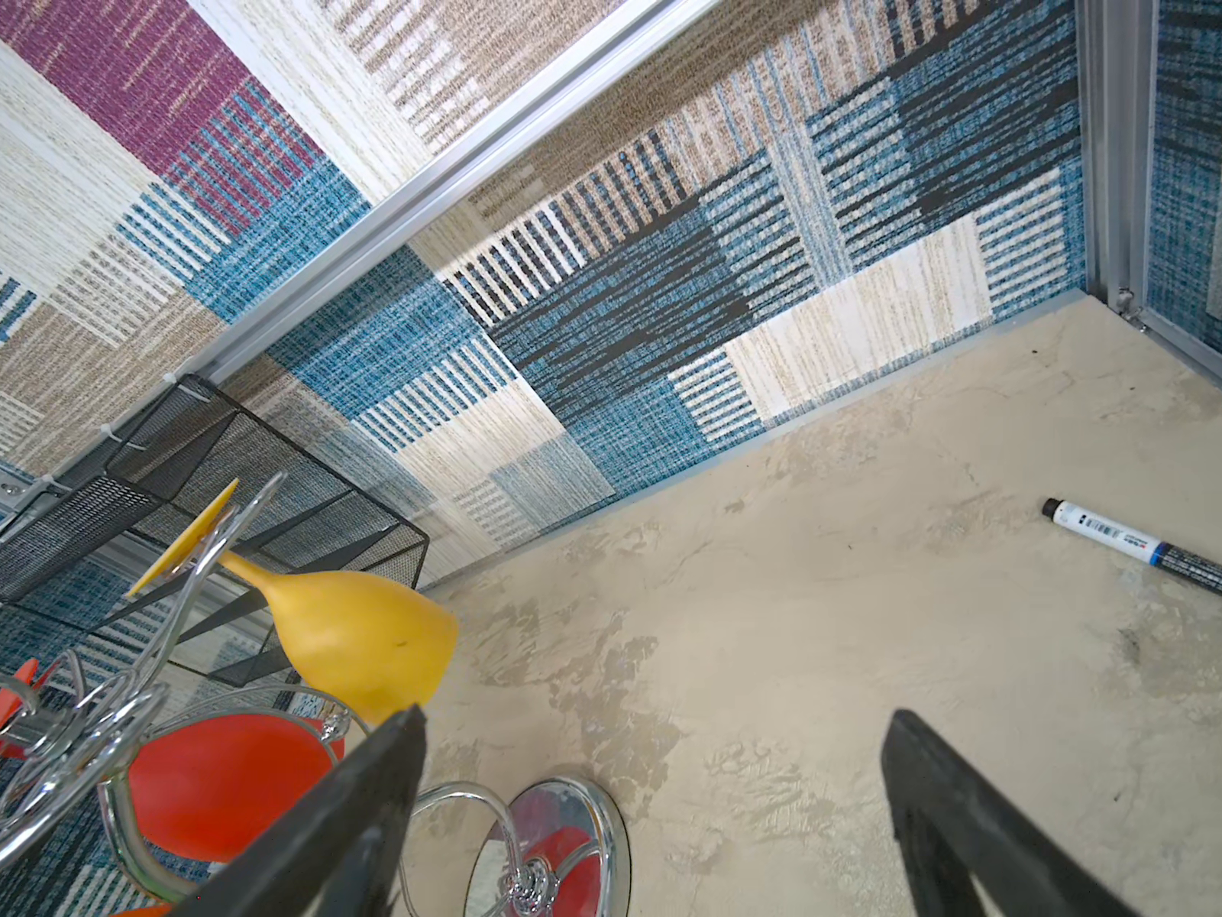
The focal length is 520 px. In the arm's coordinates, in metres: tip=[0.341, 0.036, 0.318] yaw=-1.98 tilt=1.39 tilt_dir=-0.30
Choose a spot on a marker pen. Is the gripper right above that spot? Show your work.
Marker pen: at (1205, 575)
Going straight down, the gripper lands: below the picture
Gap right in the picture ≈ 0.205 m
Gap up in the picture ≈ 0.153 m
Picture right, in the arm's axes = (cos(yaw), sin(yaw)) = (cos(-1.98), sin(-1.98)) = (-0.398, -0.917)
Picture up, in the arm's axes = (-sin(yaw), cos(yaw)) = (0.917, -0.398)
Move = gap right · picture right + gap up · picture up = 0.205 · (-0.398, -0.917) + 0.153 · (0.917, -0.398) = (0.059, -0.249) m
Target = tip + move = (0.341, 0.036) + (0.059, -0.249) = (0.400, -0.213) m
Length of the move = √(0.059² + (-0.249)²) = 0.256 m
Lined up (within 0.02 m)? 0.256 ≥ 0.02, so no
